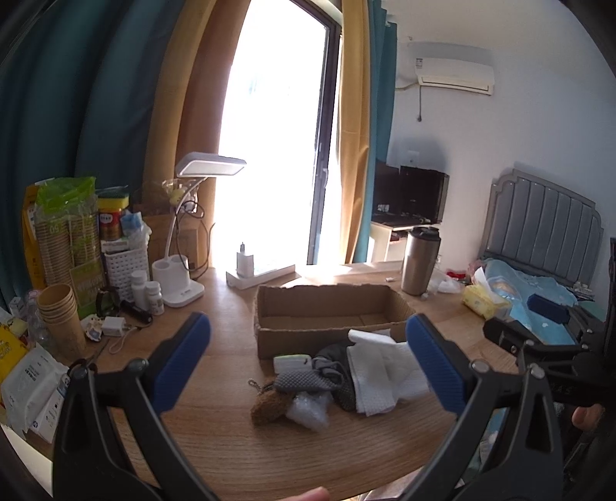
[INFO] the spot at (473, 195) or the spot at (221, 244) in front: the spot at (221, 244)
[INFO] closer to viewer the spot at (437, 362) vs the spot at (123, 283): the spot at (437, 362)
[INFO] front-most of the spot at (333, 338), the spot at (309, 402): the spot at (309, 402)
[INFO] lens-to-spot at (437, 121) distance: 1806 millimeters
